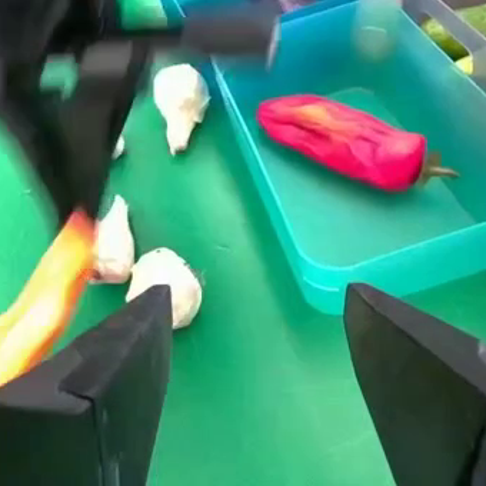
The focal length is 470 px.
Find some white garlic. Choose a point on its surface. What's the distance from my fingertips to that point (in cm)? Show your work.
Where the fingertips would meet: pixel (256, 308), depth ≈ 10.9 cm
White garlic: pixel (160, 269), depth ≈ 24.8 cm
Ahead = object depth - fingertip depth = 24.8 - 10.9 = 13.9 cm
Right of the fingertips ≈ -3.7 cm
Down from the fingertips ≈ 0.3 cm
Straight-line distance = √(ahead² + right² + down²) = √(13.9² + (-3.7)² + 0.3²) = 14.4 cm
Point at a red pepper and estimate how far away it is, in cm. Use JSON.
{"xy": [373, 152], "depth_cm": 27.6}
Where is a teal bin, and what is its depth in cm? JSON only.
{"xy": [348, 62], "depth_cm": 33.6}
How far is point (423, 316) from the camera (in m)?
0.08
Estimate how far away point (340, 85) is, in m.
0.35
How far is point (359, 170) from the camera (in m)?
0.28
